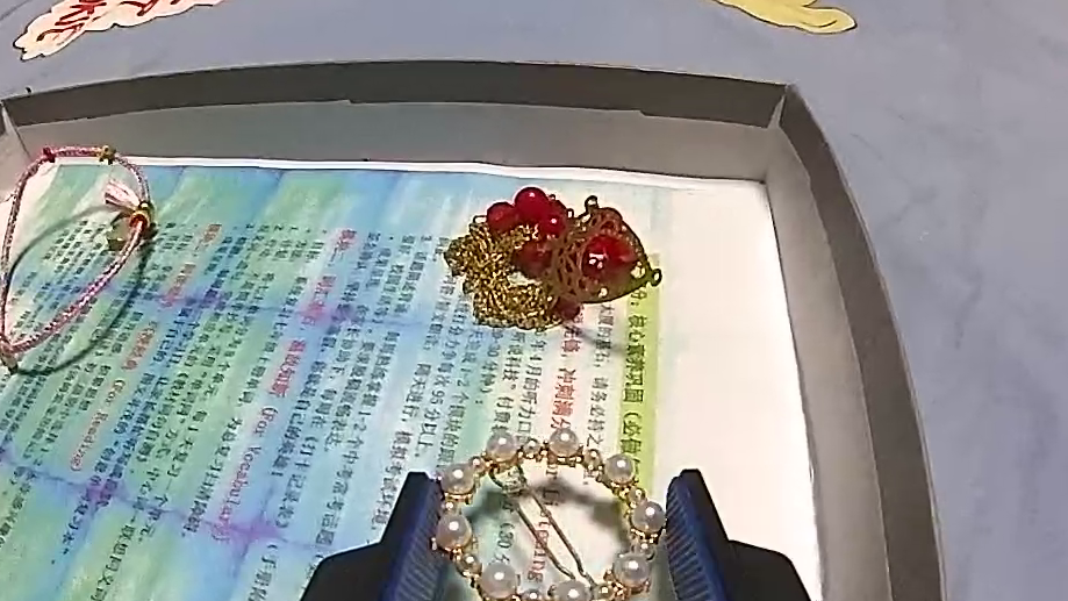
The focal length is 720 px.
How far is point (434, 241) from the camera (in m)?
0.195
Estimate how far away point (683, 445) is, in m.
0.148
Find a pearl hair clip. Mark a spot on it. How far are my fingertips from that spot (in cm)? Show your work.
Where the fingertips would meet: at (553, 518), depth ≈ 12.9 cm
Pearl hair clip: at (572, 600), depth ≈ 11.9 cm
Ahead = object depth − fingertip depth = 11.9 − 12.9 = -1.0 cm
Right of the fingertips ≈ 0.3 cm
Down from the fingertips ≈ 1.2 cm
Straight-line distance = √(ahead² + right² + down²) = √((-1.0)² + 0.3² + 1.2²) = 1.6 cm
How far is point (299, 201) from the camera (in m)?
0.208
